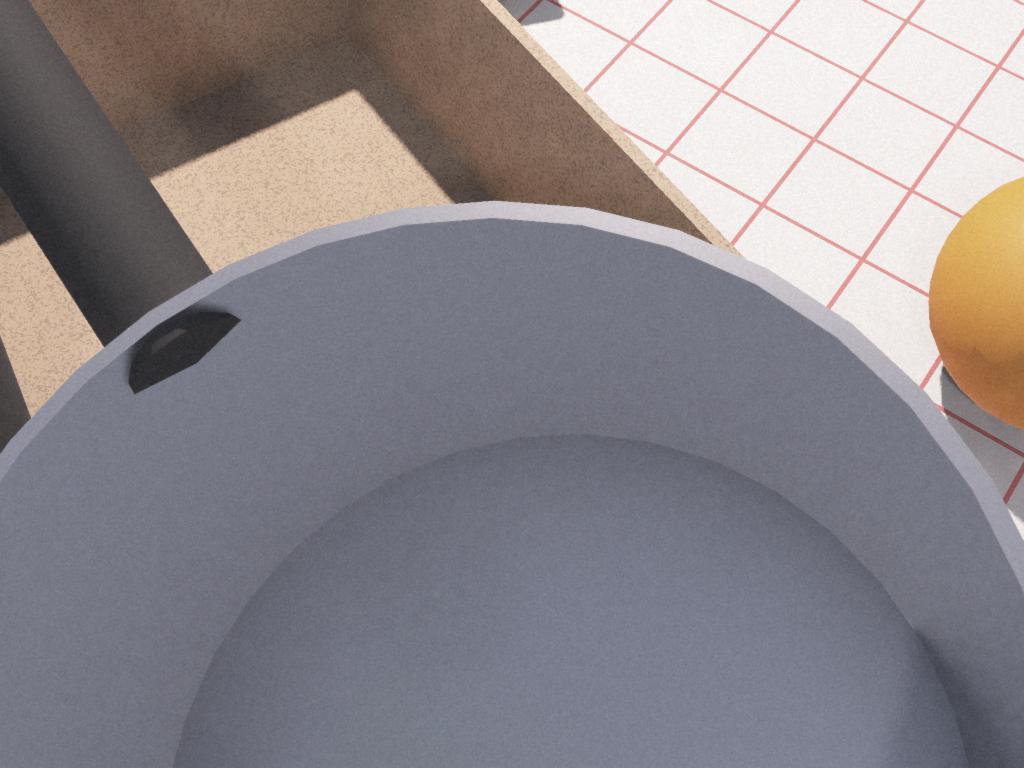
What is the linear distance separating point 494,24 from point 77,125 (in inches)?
7.55

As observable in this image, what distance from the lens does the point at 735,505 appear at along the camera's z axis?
293 mm

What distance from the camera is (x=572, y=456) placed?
305 millimetres

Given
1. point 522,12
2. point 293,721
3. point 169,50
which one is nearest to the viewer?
point 293,721

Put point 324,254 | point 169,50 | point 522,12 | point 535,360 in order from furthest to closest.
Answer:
point 522,12, point 169,50, point 535,360, point 324,254

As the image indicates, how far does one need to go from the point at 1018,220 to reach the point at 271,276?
245mm

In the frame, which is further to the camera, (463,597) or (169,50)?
(169,50)

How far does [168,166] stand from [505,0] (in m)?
0.142

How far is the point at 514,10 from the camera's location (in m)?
0.523

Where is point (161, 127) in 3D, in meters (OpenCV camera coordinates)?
(-0.114, -0.084, 0.472)

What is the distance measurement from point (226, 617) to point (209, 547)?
25 millimetres

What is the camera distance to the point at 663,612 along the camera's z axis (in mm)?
288

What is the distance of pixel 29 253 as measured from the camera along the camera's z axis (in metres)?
0.440

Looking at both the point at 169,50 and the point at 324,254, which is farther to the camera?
the point at 169,50

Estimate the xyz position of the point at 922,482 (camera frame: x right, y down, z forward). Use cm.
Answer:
(6.1, 1.5, 21.4)

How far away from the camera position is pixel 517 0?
526 mm

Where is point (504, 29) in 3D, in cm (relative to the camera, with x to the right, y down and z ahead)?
(-0.2, -10.0, 40.9)

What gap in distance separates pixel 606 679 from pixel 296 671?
65 mm

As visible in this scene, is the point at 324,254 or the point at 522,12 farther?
the point at 522,12

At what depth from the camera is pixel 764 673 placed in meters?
0.280

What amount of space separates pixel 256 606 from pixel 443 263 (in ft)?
0.344

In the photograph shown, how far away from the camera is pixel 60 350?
422 mm

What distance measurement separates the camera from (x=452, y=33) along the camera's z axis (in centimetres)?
43.6
